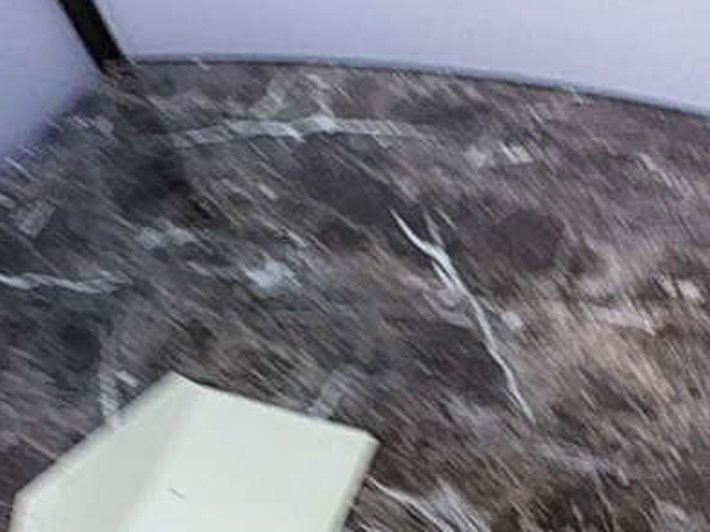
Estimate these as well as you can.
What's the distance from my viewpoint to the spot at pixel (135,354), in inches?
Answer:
About 14.0 in.
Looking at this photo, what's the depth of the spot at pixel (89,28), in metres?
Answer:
I'd estimate 0.691 m.
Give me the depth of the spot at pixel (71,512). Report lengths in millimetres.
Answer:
Its depth is about 294 mm.
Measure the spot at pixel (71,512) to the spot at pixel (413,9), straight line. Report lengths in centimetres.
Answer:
Best guess: 46.0 cm.
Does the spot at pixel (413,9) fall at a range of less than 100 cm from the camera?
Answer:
Yes.
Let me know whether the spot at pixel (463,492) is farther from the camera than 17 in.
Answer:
No.
